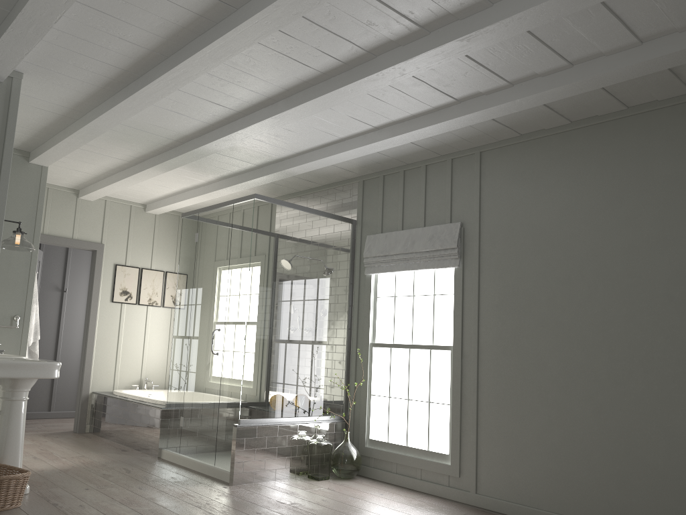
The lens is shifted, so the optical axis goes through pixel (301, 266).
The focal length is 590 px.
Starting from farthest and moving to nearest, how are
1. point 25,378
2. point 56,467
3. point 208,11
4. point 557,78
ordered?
1. point 56,467
2. point 25,378
3. point 557,78
4. point 208,11

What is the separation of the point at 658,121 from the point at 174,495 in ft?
13.5

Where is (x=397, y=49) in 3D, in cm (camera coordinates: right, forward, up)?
(54, 333, 122)

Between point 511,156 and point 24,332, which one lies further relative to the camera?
point 24,332

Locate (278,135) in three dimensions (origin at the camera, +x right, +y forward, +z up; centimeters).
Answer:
(-19, 478, 106)

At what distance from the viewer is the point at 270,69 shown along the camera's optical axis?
3666 mm

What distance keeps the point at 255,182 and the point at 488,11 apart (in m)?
3.26

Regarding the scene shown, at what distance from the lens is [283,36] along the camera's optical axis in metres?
3.27

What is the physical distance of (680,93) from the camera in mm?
3679

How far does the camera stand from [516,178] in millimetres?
4504

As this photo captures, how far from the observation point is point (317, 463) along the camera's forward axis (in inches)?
196

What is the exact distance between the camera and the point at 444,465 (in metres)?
4.63

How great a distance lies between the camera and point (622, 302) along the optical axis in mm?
3817

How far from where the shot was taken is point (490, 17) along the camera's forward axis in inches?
113

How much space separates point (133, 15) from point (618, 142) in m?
3.16

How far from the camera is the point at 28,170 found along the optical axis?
5.60 metres

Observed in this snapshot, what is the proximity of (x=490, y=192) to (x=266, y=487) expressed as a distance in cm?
291

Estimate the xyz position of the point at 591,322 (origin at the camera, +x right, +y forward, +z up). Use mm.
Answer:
(1931, 3947, -374)

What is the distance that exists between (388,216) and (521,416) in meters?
2.09

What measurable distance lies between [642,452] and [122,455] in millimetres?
4295

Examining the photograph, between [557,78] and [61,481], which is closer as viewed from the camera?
[557,78]

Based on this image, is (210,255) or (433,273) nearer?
(433,273)

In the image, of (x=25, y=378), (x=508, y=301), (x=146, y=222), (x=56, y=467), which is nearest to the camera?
(x=25, y=378)
